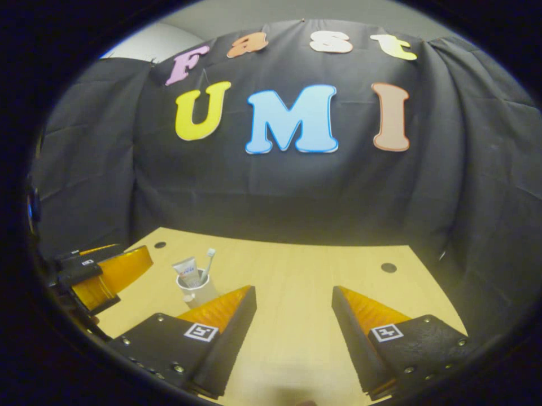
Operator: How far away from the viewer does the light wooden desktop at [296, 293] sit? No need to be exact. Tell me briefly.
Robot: The camera is 41 centimeters from the light wooden desktop at [296, 293].
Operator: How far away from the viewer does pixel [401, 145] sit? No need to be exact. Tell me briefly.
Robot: The camera is 50 centimeters from pixel [401, 145].
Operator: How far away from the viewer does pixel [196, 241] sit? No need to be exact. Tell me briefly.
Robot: The camera is 68 centimeters from pixel [196, 241].
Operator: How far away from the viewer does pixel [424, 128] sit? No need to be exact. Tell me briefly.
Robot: The camera is 45 centimeters from pixel [424, 128].
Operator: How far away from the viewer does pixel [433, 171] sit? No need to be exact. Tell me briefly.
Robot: The camera is 48 centimeters from pixel [433, 171].
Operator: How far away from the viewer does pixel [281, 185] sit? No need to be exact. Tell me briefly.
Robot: The camera is 68 centimeters from pixel [281, 185].
